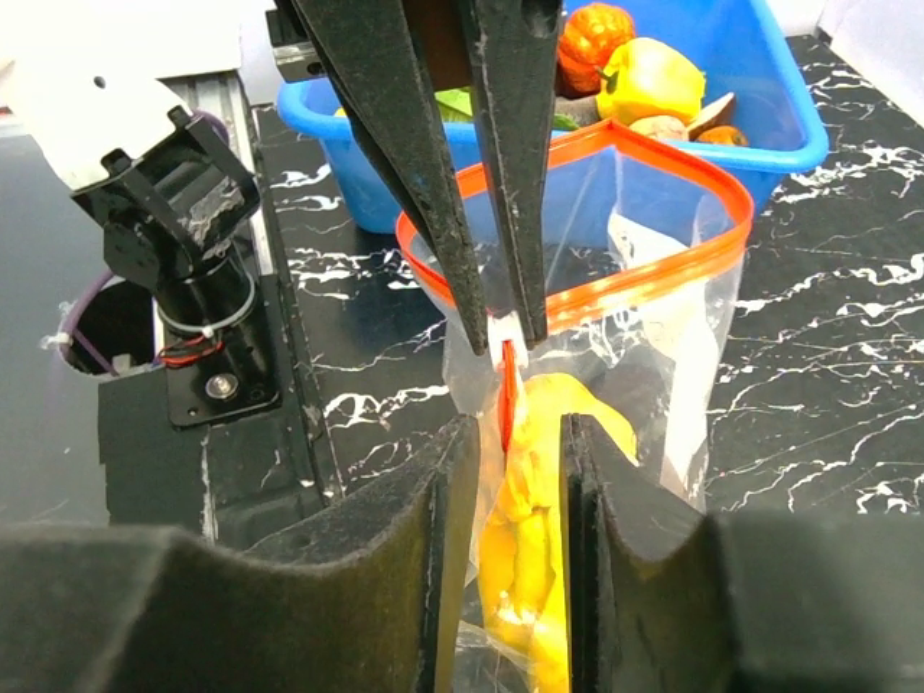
How distant is the bag at column 625, row 289 from the gripper fingertips? Give it in centimeters. A rough figure will do.
Around 6 cm, I'd say.

